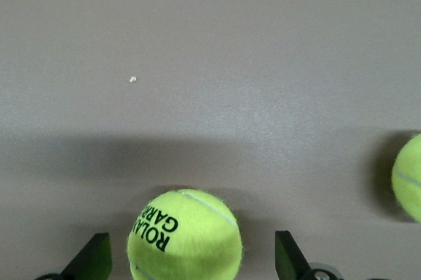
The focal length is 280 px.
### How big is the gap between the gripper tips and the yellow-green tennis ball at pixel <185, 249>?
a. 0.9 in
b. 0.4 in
a

